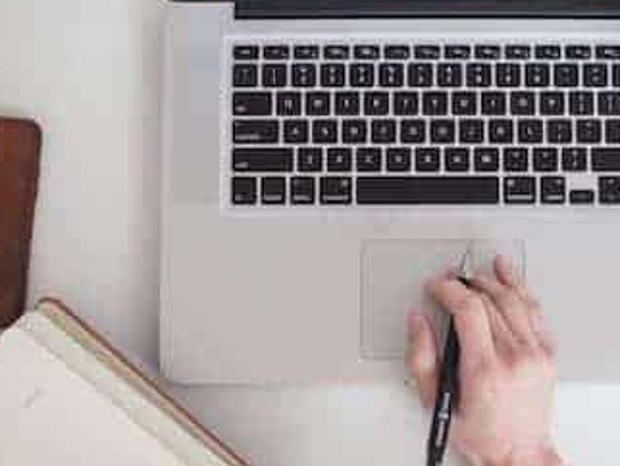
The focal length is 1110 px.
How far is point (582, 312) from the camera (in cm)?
72.1
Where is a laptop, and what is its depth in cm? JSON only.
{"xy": [439, 118], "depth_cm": 71.9}
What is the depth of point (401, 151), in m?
0.720
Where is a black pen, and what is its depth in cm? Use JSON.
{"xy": [445, 391], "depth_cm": 69.6}
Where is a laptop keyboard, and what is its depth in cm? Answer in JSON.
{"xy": [443, 126], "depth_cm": 71.9}
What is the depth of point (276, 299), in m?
0.722
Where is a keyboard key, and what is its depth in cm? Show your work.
Location: (426, 191)
Opposite edges: (357, 191), (495, 189)
Size in the image = sqrt((495 - 357)^2 + (191 - 189)^2) = 138 px
Real size: about 9.0 cm
Depth = focal length * real size / size in the image = 1110 * 9.0 / 138 = 72.4 cm
